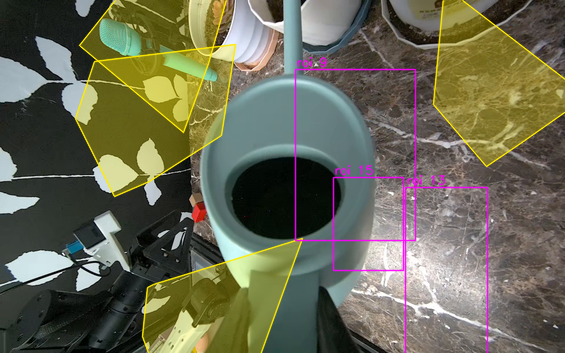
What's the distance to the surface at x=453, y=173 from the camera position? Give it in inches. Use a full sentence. Measured from the camera, the surface at x=453, y=173 is 10.1 inches away.
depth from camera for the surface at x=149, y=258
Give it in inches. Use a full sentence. The range from the camera to the surface at x=149, y=258 is 11.5 inches.
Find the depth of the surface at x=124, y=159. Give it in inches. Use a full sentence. The z-distance from the camera to the surface at x=124, y=159 is 22.6 inches.
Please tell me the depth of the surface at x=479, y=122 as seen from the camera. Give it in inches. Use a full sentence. Judging by eye, the surface at x=479, y=122 is 9.3 inches from the camera.
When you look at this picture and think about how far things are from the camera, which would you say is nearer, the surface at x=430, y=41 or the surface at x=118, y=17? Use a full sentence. Between the surface at x=430, y=41 and the surface at x=118, y=17, the one that comes first in depth is the surface at x=430, y=41.
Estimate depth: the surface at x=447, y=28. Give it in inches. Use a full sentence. The range from the camera to the surface at x=447, y=28 is 9.5 inches.
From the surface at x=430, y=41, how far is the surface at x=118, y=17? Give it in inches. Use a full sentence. Going straight from the surface at x=430, y=41 to the surface at x=118, y=17 covers 21.5 inches.
